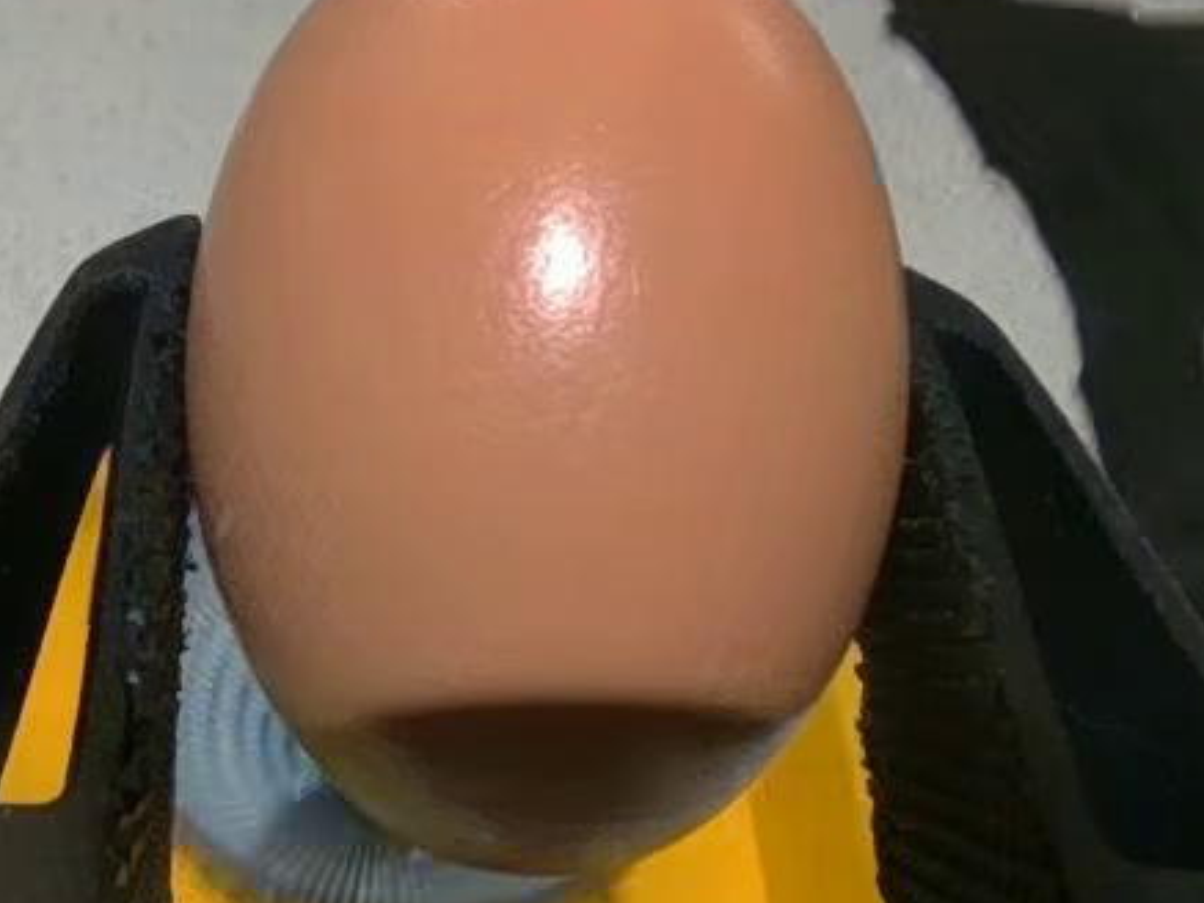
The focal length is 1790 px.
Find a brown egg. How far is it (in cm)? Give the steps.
Location: (472, 653)
Edge pixels: (188, 375), (905, 375)
Size in the image = 905 - 188 = 717 px
True size: about 3.9 cm
Depth = focal length * true size / size in the image = 1790 * 3.9 / 717 = 9.7 cm
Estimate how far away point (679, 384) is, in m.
0.090
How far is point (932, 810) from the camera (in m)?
0.093
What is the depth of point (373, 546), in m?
0.091
